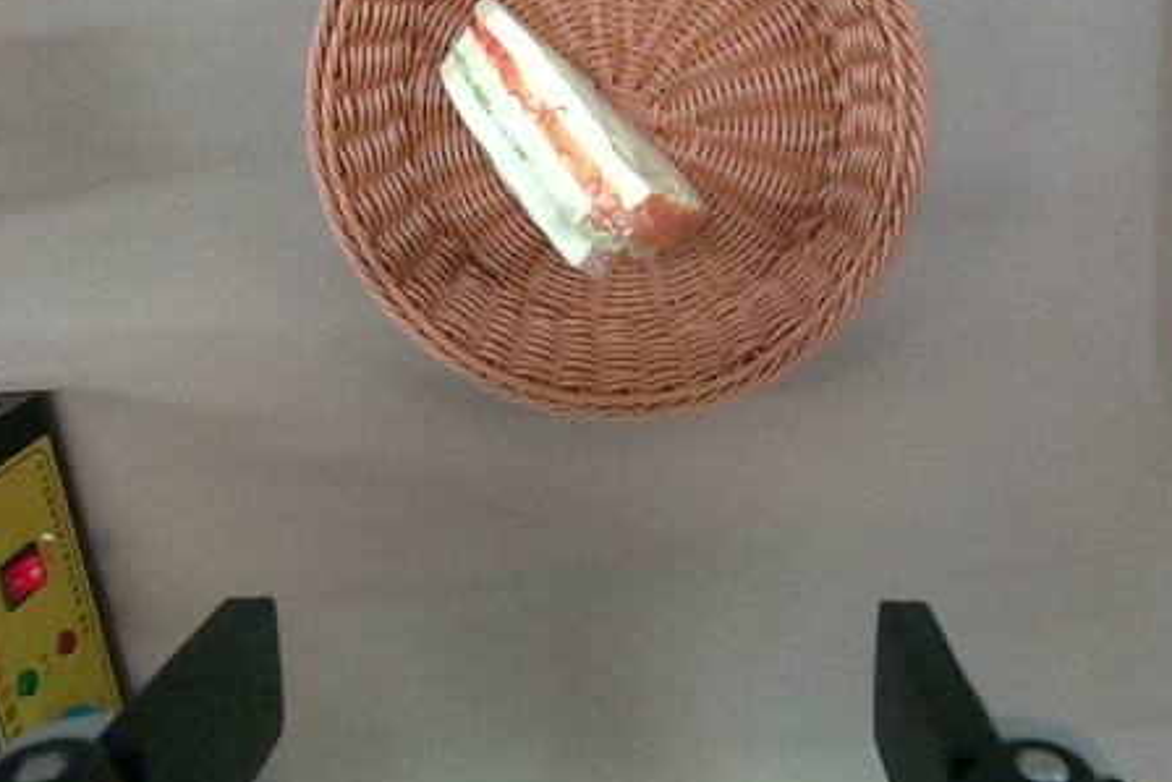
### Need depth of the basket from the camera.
49.8 cm

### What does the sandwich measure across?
5.6 cm

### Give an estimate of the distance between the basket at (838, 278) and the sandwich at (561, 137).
15.6 cm

